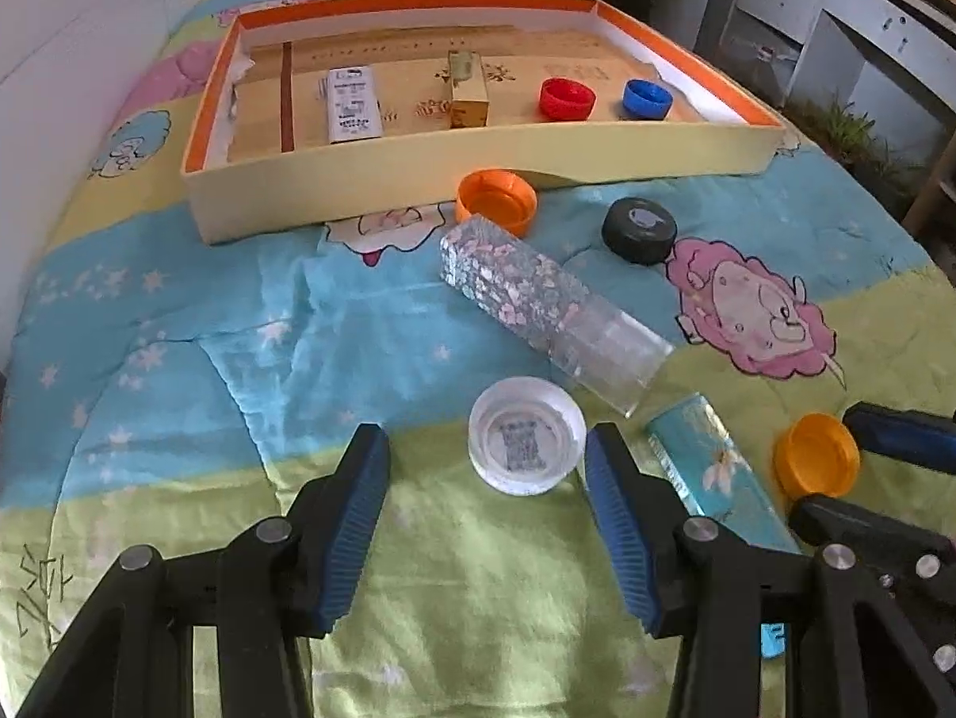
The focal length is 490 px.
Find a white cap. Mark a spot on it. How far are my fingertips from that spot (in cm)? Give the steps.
Where the fingertips would meet: at (489, 435), depth ~ 13.1 cm
White cap: at (525, 426), depth ~ 12.7 cm
Ahead = object depth - fingertip depth = 12.7 - 13.1 = -0.4 cm
Right of the fingertips ~ 0.9 cm
Down from the fingertips ~ -0.3 cm
Total distance = sqrt(ahead**2 + right**2 + down**2) = sqrt((-0.4)**2 + 0.9**2 + (-0.3)**2) = 1.0 cm
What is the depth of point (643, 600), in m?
0.068
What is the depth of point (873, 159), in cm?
98.1
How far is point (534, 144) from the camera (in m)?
0.185
